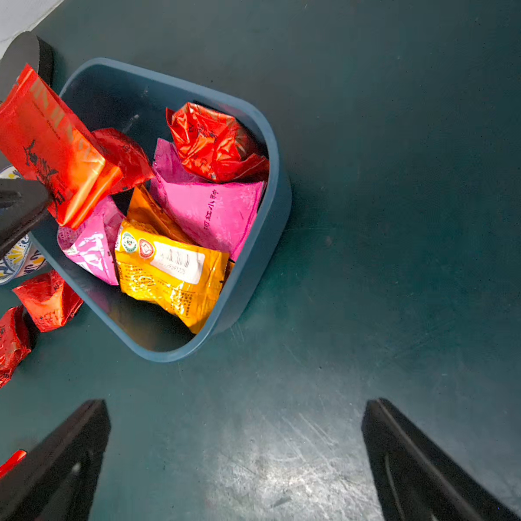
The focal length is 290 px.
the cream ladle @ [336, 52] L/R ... No cream ladle visible
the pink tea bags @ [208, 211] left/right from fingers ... Left 1.0 cm
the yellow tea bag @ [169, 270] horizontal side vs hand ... Left
